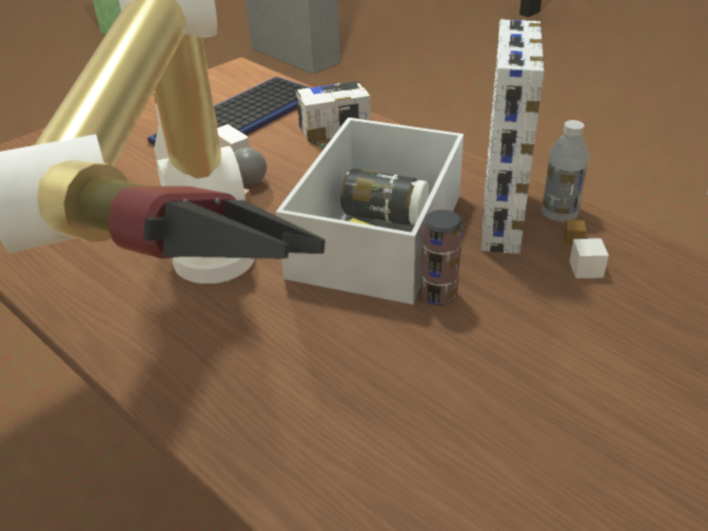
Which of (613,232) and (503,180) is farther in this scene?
(613,232)

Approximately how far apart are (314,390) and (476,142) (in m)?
2.047

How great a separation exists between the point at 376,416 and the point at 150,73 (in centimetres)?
46.9

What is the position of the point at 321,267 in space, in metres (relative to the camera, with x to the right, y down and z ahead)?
(-0.046, 0.002, 1.066)

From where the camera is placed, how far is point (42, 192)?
668 mm

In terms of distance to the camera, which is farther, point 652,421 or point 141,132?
point 141,132

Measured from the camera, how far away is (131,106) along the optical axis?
78.2 cm

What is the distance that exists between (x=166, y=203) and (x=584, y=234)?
75.8 centimetres

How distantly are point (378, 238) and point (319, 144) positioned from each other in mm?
472

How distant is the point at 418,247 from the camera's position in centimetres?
101.5

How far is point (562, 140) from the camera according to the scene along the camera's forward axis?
114.0 centimetres

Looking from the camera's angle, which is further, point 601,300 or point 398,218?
point 398,218

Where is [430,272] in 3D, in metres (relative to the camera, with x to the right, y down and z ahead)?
(0.106, 0.009, 1.012)

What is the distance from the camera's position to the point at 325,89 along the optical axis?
4.746 ft

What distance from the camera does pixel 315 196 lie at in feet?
3.782

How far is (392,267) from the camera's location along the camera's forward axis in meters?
1.022

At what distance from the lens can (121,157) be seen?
1409 mm
